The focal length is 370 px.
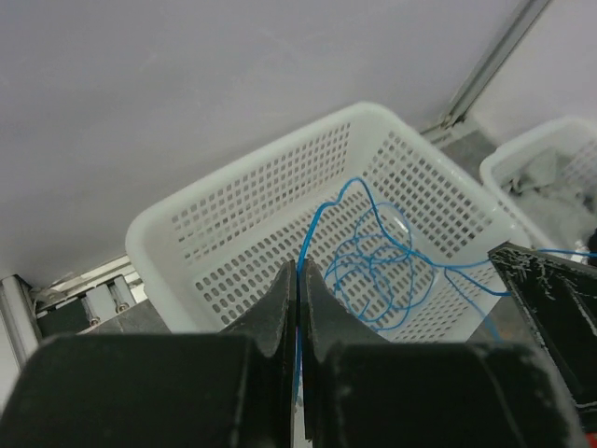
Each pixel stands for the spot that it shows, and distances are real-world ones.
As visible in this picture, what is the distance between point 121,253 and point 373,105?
35.4 centimetres

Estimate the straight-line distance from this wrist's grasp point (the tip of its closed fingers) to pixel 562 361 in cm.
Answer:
13.3

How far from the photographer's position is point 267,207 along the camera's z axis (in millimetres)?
435

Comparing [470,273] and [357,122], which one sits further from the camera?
[357,122]

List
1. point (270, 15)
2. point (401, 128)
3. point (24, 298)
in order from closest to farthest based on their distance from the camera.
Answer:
point (270, 15)
point (24, 298)
point (401, 128)

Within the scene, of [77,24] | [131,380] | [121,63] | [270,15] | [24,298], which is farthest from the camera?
[24,298]

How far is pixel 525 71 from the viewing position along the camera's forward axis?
1.903 ft

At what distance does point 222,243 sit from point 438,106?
1.561 ft

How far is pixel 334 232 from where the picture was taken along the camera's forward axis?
466mm

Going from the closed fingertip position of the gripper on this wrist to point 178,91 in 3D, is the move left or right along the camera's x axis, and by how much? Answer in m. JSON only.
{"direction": "left", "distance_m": 0.105}

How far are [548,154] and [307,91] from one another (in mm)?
389

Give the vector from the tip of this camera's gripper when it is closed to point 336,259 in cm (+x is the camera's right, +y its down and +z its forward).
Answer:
(4.1, 2.2, 29.6)

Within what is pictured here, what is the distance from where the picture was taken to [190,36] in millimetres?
276

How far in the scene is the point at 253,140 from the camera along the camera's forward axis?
0.420m

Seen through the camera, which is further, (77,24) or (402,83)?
(402,83)

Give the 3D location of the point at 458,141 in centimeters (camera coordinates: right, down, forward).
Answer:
(27.4, -14.9, 64.4)

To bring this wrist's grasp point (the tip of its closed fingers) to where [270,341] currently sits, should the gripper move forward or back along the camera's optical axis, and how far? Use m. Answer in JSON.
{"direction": "back", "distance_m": 0.076}

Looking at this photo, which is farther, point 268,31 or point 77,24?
point 268,31

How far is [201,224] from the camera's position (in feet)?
1.216

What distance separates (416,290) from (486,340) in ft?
0.333

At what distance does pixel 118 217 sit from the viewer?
387mm

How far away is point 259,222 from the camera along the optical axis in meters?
0.440

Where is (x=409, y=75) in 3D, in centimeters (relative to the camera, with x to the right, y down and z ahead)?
(14.9, -21.2, 51.1)

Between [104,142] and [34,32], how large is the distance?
0.100 metres

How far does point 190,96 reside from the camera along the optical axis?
12.61 inches

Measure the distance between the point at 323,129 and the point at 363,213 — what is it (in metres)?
0.131

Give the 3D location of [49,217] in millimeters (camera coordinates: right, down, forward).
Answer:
(-234, -7, 332)
